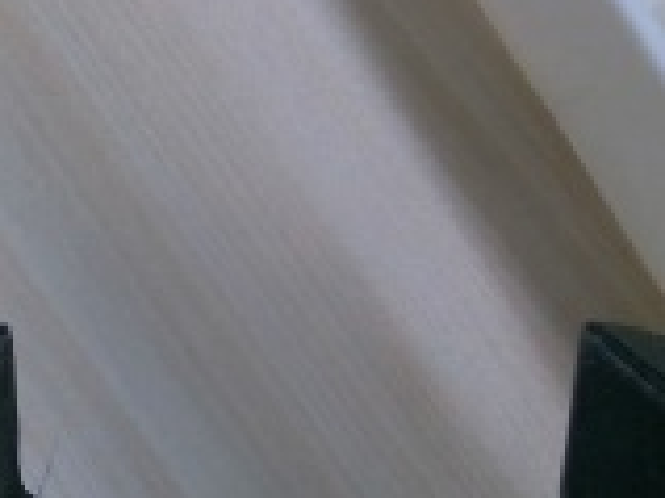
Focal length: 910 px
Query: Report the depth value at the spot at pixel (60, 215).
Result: Approx. 190mm
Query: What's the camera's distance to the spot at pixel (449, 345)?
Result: Approx. 189mm
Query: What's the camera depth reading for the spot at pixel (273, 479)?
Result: Approx. 190mm
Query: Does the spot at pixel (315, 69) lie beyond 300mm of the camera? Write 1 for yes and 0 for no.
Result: 0
